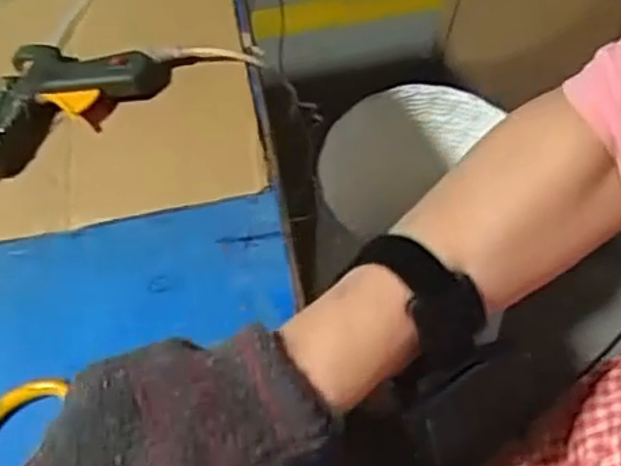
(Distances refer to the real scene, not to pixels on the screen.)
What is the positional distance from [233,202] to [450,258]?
20.1 cm

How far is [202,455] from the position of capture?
302mm

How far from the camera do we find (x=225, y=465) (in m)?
0.305

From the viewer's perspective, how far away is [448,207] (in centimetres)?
37.3

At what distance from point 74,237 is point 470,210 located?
0.272 meters

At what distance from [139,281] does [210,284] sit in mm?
45

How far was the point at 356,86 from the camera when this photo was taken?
1580 mm

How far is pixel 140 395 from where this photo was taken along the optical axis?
305mm

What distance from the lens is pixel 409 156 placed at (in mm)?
1008

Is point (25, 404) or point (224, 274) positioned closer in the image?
point (25, 404)

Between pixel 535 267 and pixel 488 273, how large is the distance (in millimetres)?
27

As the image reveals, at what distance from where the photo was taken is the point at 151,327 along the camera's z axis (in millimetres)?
481

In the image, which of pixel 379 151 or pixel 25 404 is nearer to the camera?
pixel 25 404

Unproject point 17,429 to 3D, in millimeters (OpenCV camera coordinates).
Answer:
(-162, 107, 448)

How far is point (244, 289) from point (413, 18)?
4.247 ft

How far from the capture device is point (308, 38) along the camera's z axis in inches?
61.80

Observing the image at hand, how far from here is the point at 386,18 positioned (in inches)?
65.49

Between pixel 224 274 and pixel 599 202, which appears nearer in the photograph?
pixel 599 202

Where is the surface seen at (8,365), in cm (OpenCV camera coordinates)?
(-17.8, 7.7, 47.5)

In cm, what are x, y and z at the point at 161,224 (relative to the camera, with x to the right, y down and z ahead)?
(-9.8, -0.7, 51.8)

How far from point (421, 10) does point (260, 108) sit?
1238 millimetres

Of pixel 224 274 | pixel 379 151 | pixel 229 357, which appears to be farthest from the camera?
pixel 379 151

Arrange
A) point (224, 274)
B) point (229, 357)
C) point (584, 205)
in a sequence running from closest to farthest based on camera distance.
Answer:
point (229, 357) < point (584, 205) < point (224, 274)
